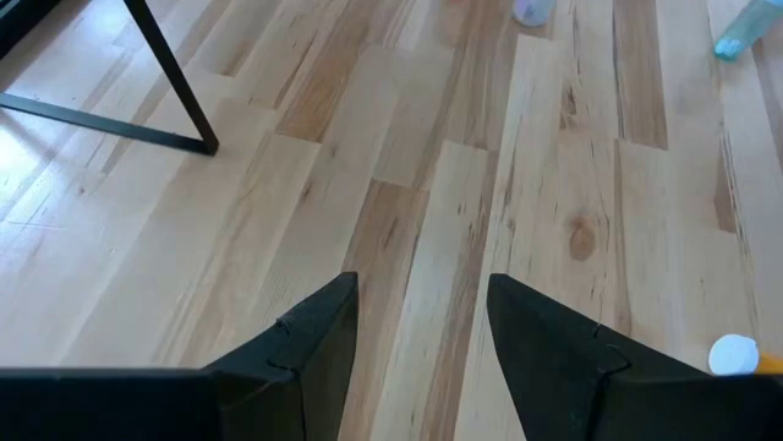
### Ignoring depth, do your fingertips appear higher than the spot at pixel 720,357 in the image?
yes

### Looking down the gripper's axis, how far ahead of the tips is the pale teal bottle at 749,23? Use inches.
11.0 in

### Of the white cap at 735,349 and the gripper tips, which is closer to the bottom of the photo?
the white cap at 735,349

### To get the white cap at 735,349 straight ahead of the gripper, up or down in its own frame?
down

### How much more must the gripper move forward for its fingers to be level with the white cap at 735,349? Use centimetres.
9.2 cm

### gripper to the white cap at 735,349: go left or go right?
right

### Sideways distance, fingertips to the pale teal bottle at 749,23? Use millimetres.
293 mm to the right

